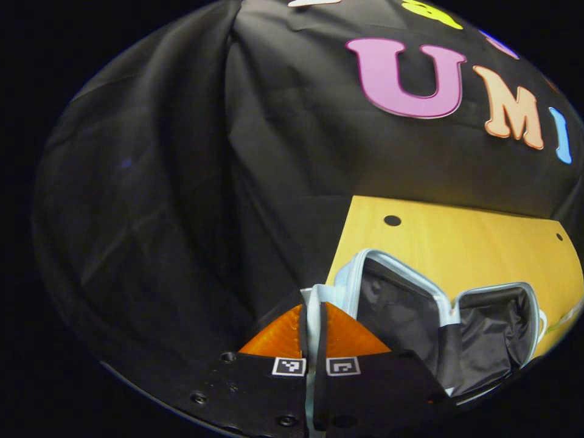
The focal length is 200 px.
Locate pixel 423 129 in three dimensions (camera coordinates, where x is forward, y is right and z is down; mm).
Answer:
(399, 357, -293)

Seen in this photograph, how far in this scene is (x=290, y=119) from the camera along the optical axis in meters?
0.49

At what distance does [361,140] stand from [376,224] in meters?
0.28

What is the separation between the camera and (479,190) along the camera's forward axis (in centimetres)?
43.9

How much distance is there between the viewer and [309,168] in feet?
1.93

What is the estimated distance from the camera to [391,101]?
372mm

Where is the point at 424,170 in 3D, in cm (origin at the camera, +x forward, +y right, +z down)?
(48.7, 40.9, -17.7)

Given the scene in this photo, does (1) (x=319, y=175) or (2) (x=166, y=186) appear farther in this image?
(1) (x=319, y=175)

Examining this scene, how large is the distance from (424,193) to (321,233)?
16.74 inches

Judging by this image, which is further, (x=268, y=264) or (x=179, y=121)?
(x=268, y=264)

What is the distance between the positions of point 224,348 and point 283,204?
2.025ft

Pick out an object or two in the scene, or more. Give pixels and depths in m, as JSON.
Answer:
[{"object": "suitcase", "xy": [450, 322], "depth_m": 0.186}, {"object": "wooden table", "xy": [462, 243], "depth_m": 0.369}]

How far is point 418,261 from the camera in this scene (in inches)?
14.61

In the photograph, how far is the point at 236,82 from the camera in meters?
0.43

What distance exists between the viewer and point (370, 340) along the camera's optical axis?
0.253ft

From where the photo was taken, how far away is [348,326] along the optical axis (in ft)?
0.31

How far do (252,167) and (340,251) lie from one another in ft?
1.36

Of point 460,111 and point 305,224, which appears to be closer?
point 460,111
